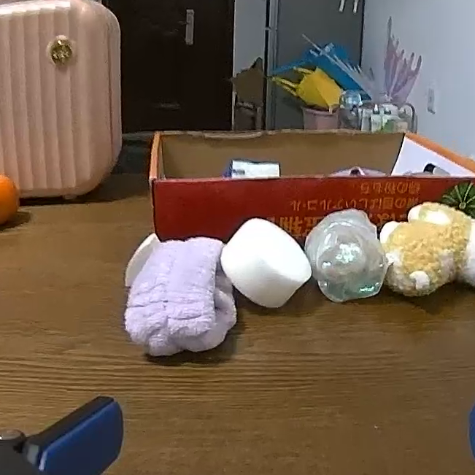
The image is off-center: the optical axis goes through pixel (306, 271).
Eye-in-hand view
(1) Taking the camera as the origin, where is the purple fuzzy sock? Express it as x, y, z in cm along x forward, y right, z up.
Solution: (31.9, -6.9, -2.3)
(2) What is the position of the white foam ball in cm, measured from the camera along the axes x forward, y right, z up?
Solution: (37.1, -2.1, 0.4)
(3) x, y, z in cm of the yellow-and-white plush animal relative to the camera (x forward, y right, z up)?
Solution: (41.1, 12.2, 1.3)
